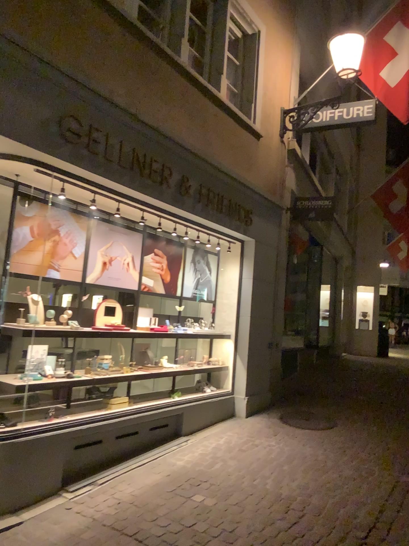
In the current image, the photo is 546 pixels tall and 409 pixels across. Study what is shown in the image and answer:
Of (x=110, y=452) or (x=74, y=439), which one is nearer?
(x=74, y=439)

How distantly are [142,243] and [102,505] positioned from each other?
2.58m

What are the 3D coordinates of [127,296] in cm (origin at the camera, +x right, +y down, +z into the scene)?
(-80, 31, 475)

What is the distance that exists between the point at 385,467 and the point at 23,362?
3.38 m

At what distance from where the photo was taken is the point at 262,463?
13.5 feet

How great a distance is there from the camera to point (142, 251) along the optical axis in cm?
490

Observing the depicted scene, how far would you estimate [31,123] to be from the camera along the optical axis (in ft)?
10.1

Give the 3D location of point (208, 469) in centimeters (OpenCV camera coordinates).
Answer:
(4, 175, 392)

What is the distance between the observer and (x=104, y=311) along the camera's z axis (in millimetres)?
4488

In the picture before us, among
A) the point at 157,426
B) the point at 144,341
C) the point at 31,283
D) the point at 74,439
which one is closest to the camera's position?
the point at 74,439

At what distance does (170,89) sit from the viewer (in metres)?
4.44

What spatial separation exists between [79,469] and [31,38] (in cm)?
325

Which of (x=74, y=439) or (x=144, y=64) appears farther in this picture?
(x=144, y=64)

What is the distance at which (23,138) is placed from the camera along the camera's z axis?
9.99ft

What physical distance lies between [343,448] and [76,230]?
3393 millimetres

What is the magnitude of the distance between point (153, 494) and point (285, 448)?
1620mm

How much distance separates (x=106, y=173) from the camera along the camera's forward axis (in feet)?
12.1

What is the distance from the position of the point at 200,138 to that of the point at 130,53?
4.11ft

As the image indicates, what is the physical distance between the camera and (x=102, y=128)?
3625mm

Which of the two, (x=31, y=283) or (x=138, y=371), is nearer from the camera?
(x=31, y=283)

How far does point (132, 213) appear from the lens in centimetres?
446

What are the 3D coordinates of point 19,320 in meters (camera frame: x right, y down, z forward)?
(-1.47, 0.42, 3.62)

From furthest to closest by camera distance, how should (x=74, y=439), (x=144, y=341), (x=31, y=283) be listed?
(x=144, y=341)
(x=31, y=283)
(x=74, y=439)
